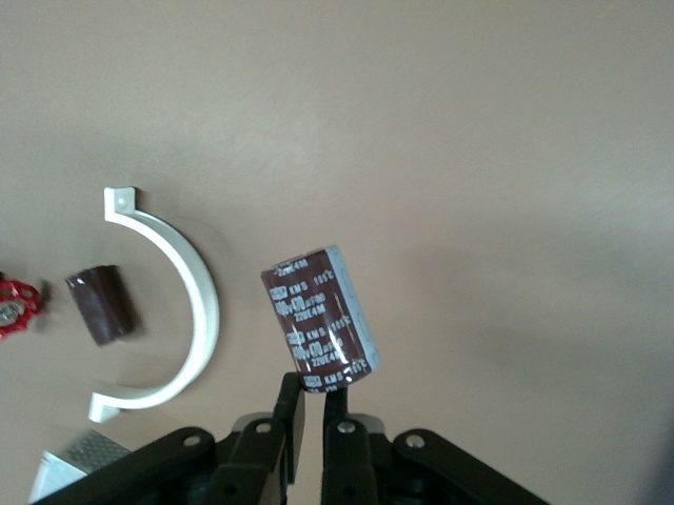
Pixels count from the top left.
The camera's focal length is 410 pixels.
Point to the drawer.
This photo doesn't show any drawer.
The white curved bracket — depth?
309 mm
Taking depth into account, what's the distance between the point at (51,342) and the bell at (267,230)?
I can't find the bell in this picture.
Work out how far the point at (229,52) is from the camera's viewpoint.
291 mm
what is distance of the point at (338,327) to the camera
129 mm
